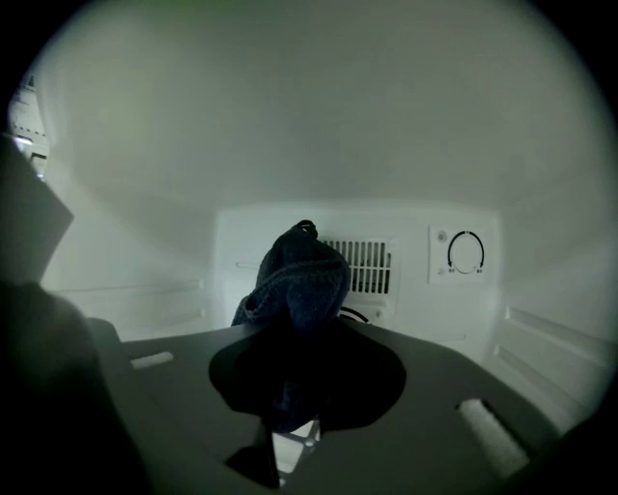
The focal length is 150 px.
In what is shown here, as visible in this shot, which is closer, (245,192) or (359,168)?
(359,168)

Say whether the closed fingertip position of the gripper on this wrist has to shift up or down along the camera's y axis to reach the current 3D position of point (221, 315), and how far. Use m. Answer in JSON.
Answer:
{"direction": "down", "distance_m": 0.045}

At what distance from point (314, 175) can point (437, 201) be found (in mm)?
110

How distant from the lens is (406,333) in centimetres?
11.0

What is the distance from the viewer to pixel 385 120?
44 mm

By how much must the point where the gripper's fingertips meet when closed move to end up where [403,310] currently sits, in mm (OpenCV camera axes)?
(91, 7, 7)

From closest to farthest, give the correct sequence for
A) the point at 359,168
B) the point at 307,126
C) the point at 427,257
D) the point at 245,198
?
the point at 307,126, the point at 359,168, the point at 427,257, the point at 245,198

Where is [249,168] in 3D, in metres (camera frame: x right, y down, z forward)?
(-0.041, -0.051, 0.086)

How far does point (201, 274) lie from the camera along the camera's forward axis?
0.529 feet

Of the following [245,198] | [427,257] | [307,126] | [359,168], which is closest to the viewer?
[307,126]

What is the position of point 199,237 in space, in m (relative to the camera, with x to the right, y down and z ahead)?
(-0.141, -0.010, 0.158)

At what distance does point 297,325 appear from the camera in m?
0.08

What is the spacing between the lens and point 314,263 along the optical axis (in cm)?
9.3

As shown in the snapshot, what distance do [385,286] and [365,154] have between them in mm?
108

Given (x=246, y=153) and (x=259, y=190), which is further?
(x=259, y=190)

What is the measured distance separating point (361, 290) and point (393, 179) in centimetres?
9.6

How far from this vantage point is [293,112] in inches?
1.75

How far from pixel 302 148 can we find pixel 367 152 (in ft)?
0.11

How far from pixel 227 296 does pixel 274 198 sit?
0.457 feet

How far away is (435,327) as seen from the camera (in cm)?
10.2

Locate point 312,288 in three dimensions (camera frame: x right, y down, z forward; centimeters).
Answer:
(0.1, 2.6, 8.3)

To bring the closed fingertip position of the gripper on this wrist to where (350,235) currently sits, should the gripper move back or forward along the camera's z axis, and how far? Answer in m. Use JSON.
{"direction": "forward", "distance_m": 0.024}

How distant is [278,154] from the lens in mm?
72

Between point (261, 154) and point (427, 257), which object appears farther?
point (427, 257)

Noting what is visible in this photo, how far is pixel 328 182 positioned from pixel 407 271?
0.10 metres

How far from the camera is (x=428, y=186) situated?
86mm

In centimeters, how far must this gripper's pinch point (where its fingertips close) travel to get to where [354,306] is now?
5.1
